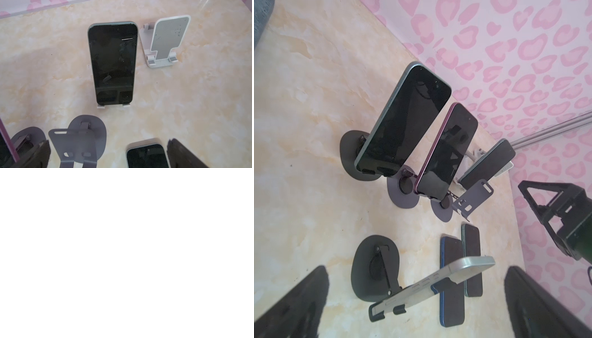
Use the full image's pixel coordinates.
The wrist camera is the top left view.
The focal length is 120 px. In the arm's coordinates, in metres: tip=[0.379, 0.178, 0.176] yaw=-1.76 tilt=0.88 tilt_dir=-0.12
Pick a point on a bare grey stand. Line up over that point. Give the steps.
Bare grey stand: pixel (77, 149)
Spot straight below the gripper: (113, 138)
Gap right in the image ≈ -0.049 m
Gap up in the image ≈ -0.010 m
Image right, in the arm's axes = (cos(yaw), sin(yaw)) = (cos(-1.76), sin(-1.76)) = (-0.188, -0.982)
Image up, in the arm's axes = (-sin(yaw), cos(yaw)) = (0.982, -0.188)
Move = gap right × image right + gap up × image up = -0.049 × (-0.188, -0.982) + (-0.010) × (0.982, -0.188) = (-0.001, 0.050) m
New position = tip + move = (0.379, 0.178) + (-0.001, 0.050) = (0.378, 0.228) m
Length of the move = √((-0.001)² + 0.050²) = 0.050 m
Lined up before the move (within 0.02 m)? 0.050 ≥ 0.02, so no
